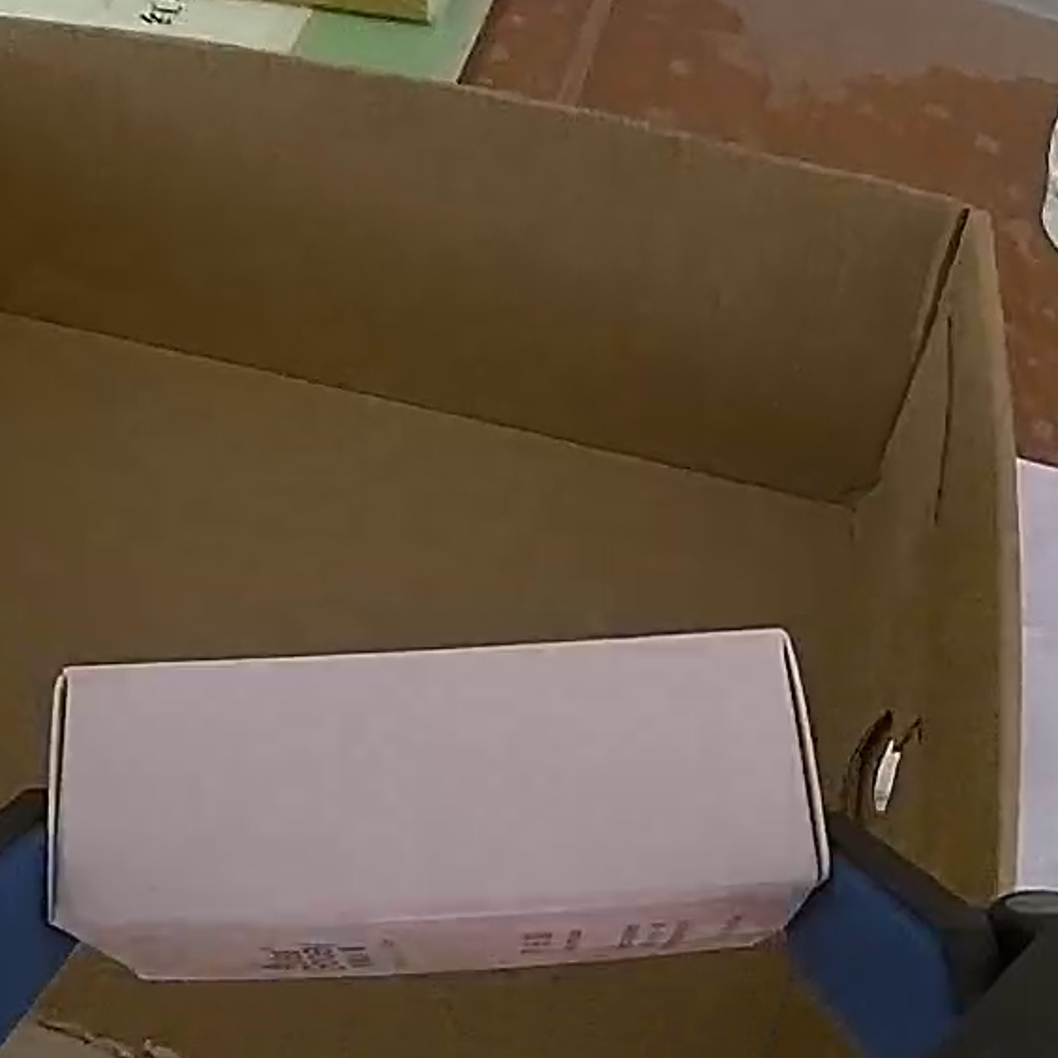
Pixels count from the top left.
<question>What depth would a depth sensor at the camera report for the pink box?</question>
<answer>12.3cm</answer>
<question>Jaw opening for the pink box?</question>
<answer>2.9cm</answer>
<question>Give an estimate of the overall length of the pink box.</question>
<answer>7.0cm</answer>
